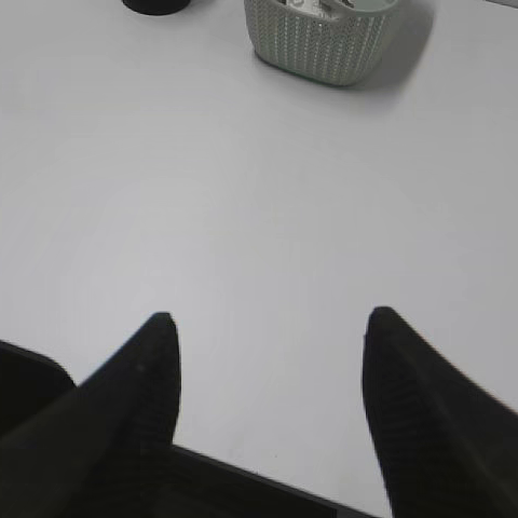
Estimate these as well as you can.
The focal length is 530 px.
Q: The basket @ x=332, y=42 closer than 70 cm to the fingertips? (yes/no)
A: yes
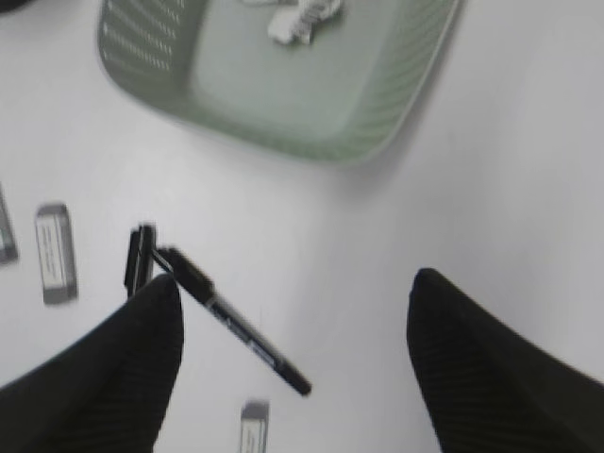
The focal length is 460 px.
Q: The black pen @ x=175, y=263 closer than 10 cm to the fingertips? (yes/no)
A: no
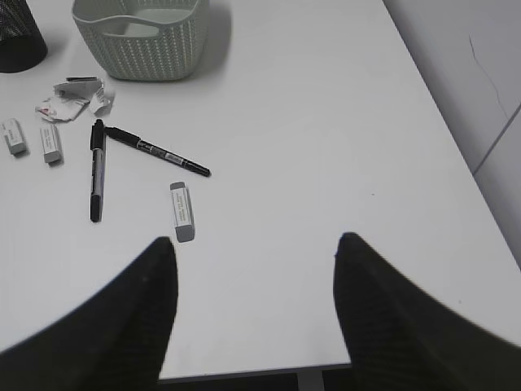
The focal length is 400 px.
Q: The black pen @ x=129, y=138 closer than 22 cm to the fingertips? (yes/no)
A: no
